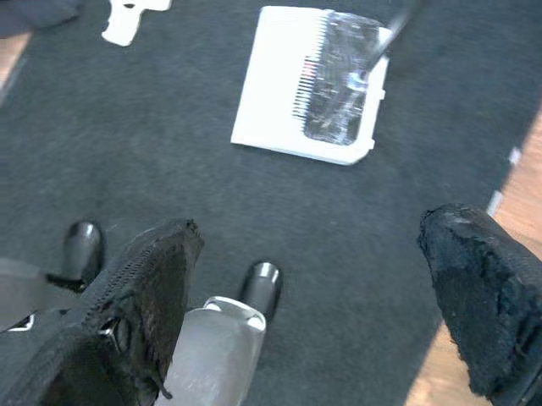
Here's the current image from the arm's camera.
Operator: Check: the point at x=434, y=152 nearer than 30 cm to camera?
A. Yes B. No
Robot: B. No
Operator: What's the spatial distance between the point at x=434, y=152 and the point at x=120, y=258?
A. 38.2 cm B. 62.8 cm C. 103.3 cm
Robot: B. 62.8 cm
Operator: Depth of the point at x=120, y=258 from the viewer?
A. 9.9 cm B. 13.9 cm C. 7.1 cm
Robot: C. 7.1 cm
